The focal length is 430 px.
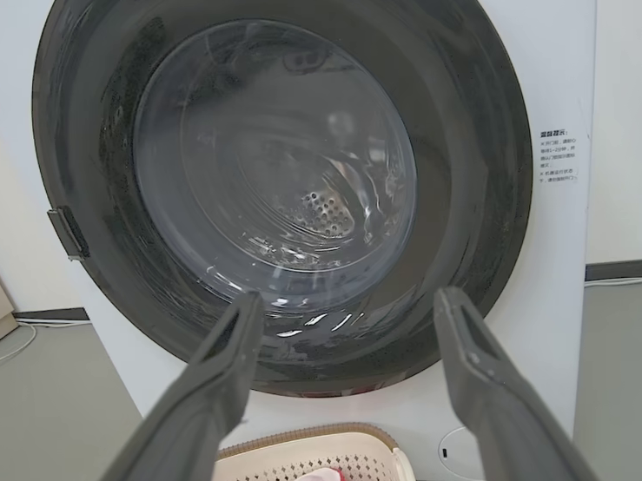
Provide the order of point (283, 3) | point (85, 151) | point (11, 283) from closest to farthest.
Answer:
point (283, 3), point (85, 151), point (11, 283)

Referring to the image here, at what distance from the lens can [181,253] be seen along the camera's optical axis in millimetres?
510

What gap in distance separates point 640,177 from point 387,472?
2.691 ft

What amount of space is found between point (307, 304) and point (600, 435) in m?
0.510

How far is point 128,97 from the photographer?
0.439m

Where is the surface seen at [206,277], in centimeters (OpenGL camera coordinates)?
(-13.5, -4.4, -50.6)

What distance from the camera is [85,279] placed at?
0.529 metres

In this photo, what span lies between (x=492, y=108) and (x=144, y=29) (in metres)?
0.312

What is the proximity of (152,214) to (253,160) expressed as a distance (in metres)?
0.136

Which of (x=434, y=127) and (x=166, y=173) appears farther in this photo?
(x=166, y=173)

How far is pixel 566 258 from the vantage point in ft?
1.380

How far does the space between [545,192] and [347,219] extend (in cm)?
20.3

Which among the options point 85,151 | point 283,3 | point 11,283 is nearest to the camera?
point 283,3

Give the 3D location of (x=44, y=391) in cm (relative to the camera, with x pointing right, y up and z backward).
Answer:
(-69.1, -37.8, -106.4)

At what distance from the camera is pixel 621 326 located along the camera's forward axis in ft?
2.687

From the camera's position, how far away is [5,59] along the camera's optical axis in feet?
1.518

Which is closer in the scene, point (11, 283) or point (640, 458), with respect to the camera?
point (640, 458)

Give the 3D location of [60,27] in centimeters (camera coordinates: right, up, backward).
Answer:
(-23.6, 19.3, -40.0)

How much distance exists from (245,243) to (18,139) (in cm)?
27.5

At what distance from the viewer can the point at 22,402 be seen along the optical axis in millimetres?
1034

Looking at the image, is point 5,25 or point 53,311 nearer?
point 5,25

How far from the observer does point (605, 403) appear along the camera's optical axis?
65.5 cm

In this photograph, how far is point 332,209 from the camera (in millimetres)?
481
